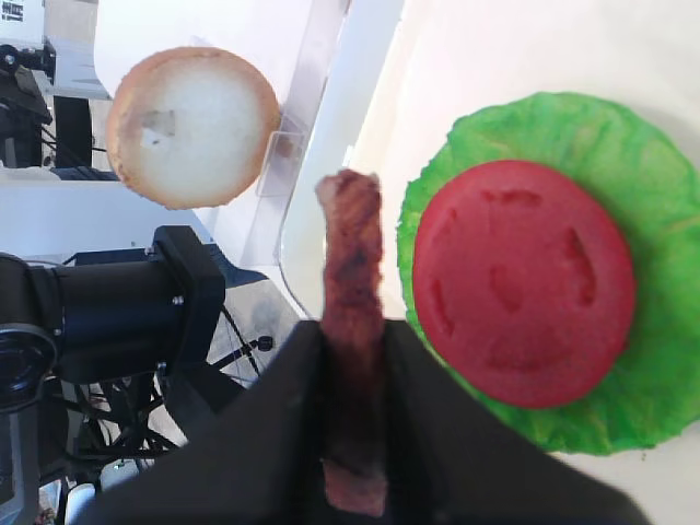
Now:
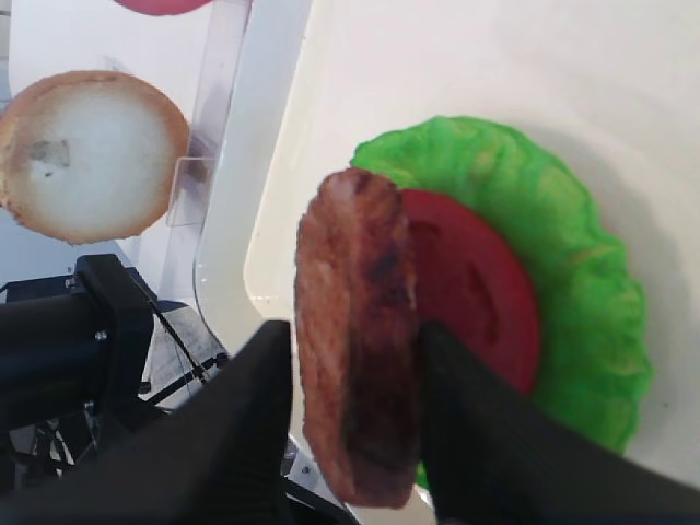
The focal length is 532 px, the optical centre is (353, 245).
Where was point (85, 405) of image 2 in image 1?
[158, 365]
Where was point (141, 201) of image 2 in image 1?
[231, 172]
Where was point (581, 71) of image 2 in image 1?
[686, 53]
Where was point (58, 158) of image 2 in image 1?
[165, 127]
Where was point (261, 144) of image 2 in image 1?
[351, 121]
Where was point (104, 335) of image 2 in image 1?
[181, 300]
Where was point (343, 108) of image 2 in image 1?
[436, 88]
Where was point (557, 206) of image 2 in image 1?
[659, 177]
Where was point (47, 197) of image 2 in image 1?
[153, 163]
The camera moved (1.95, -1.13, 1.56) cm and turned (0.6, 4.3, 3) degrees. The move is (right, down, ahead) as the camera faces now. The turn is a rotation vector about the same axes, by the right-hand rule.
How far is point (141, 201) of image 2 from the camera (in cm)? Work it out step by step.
Same point in image 1: (231, 172)
Lens distortion: small
With the camera's turn undone = (231, 172) rotated by (-0.6, -4.3, -3) degrees = (185, 184)
Parallax in x = 185 - 141 = 44 px
Pixels from centre = 185 - 353 = -168 px
Depth = (focal length * move right - pixels from centre * move ahead) / parallax = (532 * 1.95 - (-168) * 1.56) / 44 = (1037.4 - (-262.08)) / 44 = 1299.48 / 44 = 29.5 cm
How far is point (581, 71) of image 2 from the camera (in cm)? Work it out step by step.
Same point in image 1: (686, 53)
Lens distortion: small
With the camera's turn undone = (686, 53) rotated by (-0.6, -4.3, -3) degrees = (622, 52)
Parallax in x = 622 - 581 = 41 px
Pixels from centre = 622 - 353 = 269 px
Depth = (focal length * move right - pixels from centre * move ahead) / parallax = (532 * 1.95 - 269 * 1.56) / 41 = (1037.4 - 419.64) / 41 = 617.76 / 41 = 15.1 cm
